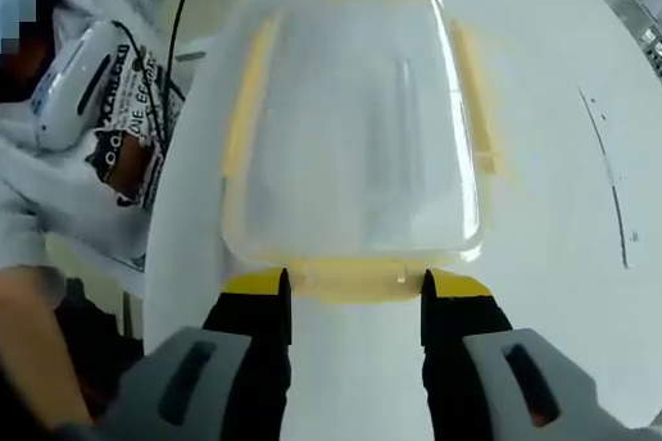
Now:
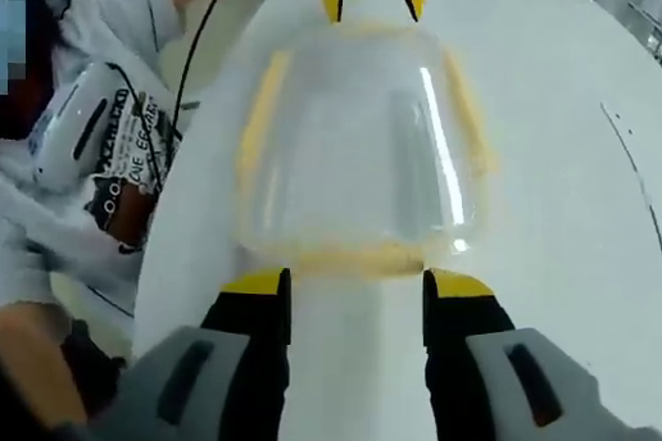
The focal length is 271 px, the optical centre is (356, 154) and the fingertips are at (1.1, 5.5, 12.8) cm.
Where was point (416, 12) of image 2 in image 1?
out of view
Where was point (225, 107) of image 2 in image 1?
[216, 76]
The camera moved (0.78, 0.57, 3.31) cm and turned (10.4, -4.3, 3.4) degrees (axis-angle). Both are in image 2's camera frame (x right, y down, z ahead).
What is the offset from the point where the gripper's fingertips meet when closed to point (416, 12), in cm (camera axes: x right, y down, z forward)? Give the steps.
Same point in image 1: out of view, so can't triangulate
Estimated depth ≈ 24.0 cm
Right of the camera ≈ 6.0 cm
Down from the camera ≈ -14.3 cm
From the fingertips = (right, down, depth) − fingertips = (6.0, -14.3, 24.0) − (1.1, 5.5, 12.8) = (4.9, -19.8, 11.2) cm
Between the fingers? no
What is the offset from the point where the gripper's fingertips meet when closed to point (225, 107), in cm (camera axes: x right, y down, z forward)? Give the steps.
Same point in image 1: (216, 76)
Lens distortion: too large to triangulate
Estimated depth ≈ 29.3 cm
Right of the camera ≈ -15.7 cm
Down from the camera ≈ -5.7 cm
From the fingertips = (right, down, depth) − fingertips = (-15.7, -5.7, 29.3) − (1.1, 5.5, 12.8) = (-16.8, -11.2, 16.5) cm
Between the fingers? no
